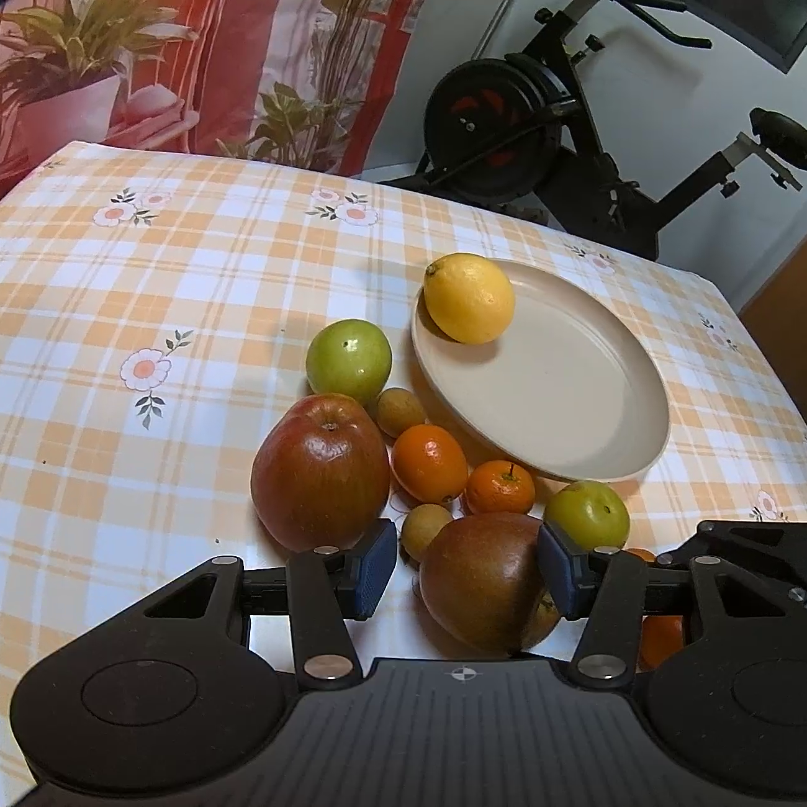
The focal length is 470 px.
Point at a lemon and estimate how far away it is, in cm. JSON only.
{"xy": [470, 298], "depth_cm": 27.3}
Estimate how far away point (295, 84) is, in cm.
59.2
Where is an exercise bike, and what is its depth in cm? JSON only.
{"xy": [574, 137], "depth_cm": 107.0}
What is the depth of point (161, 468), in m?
0.19
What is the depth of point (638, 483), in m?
0.30
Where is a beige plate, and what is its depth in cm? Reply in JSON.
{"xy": [574, 398], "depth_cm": 32.0}
